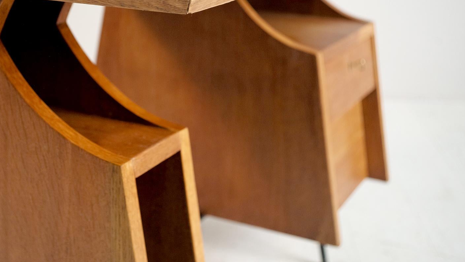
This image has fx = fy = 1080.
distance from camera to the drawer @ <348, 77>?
232 cm

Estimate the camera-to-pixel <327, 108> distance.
218 cm

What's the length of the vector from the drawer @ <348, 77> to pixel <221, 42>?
30 cm

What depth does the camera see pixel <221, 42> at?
225 cm

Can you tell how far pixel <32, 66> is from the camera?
185 cm

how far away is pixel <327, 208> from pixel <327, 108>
21 cm

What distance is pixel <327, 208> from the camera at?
220 cm

